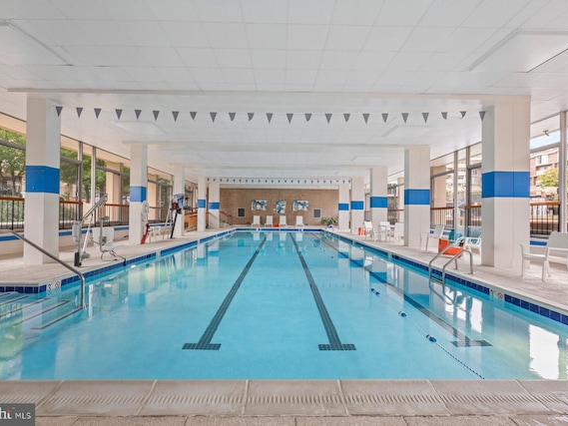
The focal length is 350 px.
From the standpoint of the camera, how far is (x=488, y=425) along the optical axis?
5.04ft

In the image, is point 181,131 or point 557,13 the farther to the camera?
point 181,131

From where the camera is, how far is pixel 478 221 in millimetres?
10851

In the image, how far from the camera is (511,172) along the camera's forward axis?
588 cm

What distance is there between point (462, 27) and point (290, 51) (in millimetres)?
1818

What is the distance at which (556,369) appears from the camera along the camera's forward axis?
2.37m

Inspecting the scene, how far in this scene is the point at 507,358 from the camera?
2.57 m

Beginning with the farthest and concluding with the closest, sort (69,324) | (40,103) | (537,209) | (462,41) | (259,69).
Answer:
(537,209), (40,103), (259,69), (462,41), (69,324)

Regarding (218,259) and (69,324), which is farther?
(218,259)

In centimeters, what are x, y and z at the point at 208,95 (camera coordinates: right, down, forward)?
(-119, -184, 550)

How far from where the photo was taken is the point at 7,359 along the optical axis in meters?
2.44

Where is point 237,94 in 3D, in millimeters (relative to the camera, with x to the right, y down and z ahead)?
(-729, -1844, 5464)

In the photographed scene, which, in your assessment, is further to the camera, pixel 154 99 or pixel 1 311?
pixel 154 99

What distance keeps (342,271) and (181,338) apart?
4.00m

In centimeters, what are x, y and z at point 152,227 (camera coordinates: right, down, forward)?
(-417, 47, 1114)

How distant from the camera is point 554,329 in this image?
3221mm

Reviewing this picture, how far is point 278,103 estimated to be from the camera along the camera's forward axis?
5820 millimetres

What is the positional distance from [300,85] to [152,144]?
598 cm

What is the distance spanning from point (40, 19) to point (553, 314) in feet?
19.1

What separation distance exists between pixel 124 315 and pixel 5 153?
6543 mm

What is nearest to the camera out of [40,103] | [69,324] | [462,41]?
[69,324]

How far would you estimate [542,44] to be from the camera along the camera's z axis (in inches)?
150

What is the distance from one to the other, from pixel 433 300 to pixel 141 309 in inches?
135
